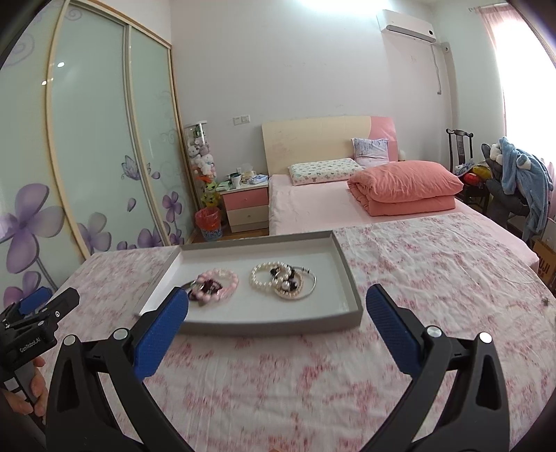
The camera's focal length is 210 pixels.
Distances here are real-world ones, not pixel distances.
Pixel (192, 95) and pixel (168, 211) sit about 130.9 cm from each other.
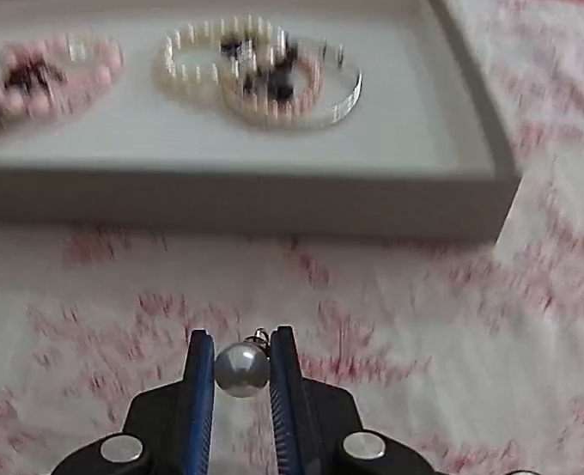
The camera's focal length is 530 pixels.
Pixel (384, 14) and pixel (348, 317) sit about 22.3 cm from each other.
